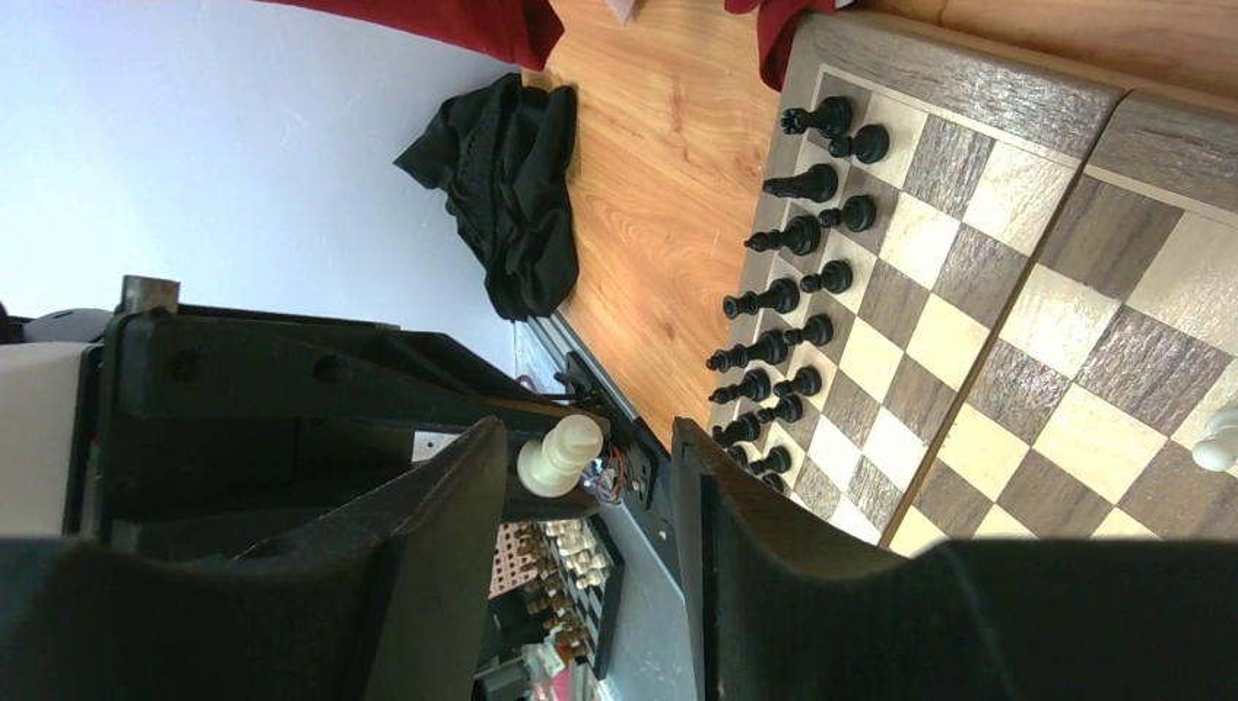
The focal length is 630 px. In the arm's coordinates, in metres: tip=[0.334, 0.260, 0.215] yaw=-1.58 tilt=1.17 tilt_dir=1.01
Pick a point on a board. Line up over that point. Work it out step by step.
Board: at (1063, 463)
Where the gripper would land: (1025, 327)
Error right in the picture ~ 0.021 m
Error up in the picture ~ -0.044 m
Picture right, in the arm's axes = (cos(yaw), sin(yaw)) = (cos(-1.58), sin(-1.58)) = (-0.009, -1.000)
Picture up, in the arm's axes = (-sin(yaw), cos(yaw)) = (1.000, -0.009)
Move = error right * picture right + error up * picture up = 0.021 * (-0.009, -1.000) + (-0.044) * (1.000, -0.009) = (-0.044, -0.021) m
New position = tip + move = (0.334, 0.260) + (-0.044, -0.021) = (0.290, 0.239) m
Distance to move = sqrt((-0.044)**2 + (-0.021)**2) = 0.049 m
Already lined up (within 0.02 m)? 0.049 >= 0.02, so no
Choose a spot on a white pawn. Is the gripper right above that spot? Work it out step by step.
White pawn: at (1213, 453)
Where the gripper would land: (1025, 327)
Error right in the picture ~ 0.064 m
Error up in the picture ~ -0.011 m
Picture right, in the arm's axes = (cos(yaw), sin(yaw)) = (cos(-1.58), sin(-1.58)) = (-0.009, -1.000)
Picture up, in the arm's axes = (-sin(yaw), cos(yaw)) = (1.000, -0.009)
Move = error right * picture right + error up * picture up = 0.064 * (-0.009, -1.000) + (-0.011) * (1.000, -0.009) = (-0.012, -0.064) m
New position = tip + move = (0.334, 0.260) + (-0.012, -0.064) = (0.322, 0.196) m
Distance to move = sqrt((-0.012)**2 + (-0.064)**2) = 0.065 m
Lined up (within 0.02 m)? 0.065 >= 0.02, so no
